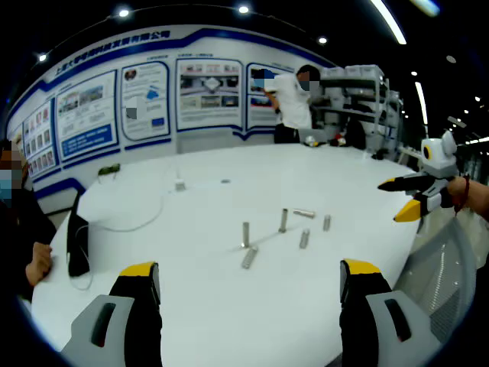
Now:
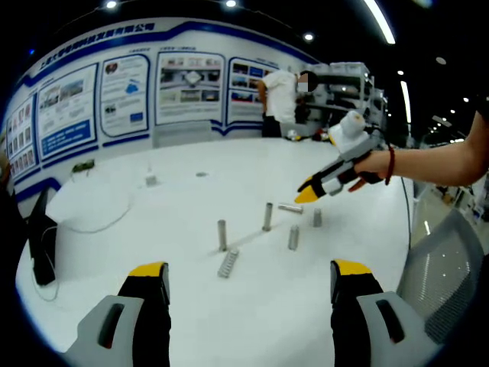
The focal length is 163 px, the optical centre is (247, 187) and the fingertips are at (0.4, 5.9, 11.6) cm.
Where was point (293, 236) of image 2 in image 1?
[305, 237]
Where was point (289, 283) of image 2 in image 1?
[302, 279]
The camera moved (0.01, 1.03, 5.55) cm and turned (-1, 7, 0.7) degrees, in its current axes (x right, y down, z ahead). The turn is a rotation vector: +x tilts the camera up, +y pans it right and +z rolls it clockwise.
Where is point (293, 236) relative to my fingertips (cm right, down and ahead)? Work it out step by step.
Same point in image 1: (305, 237)
Lens distortion: small
Without the rotation = (305, 237) rotated by (1, -7, -0.7) degrees = (284, 232)
Disparity in x = 284 - 293 = -9 px, too small to triangulate
Estimated depth ≈ 27.6 cm
Right of the camera ≈ 8.3 cm
Down from the camera ≈ 8.9 cm
Offset = (right, down, depth) - fingertips = (8.3, 8.9, 27.6) - (0.4, 5.9, 11.6) = (7.9, 3.0, 16.0) cm
Is that point where the fingertips would close? no
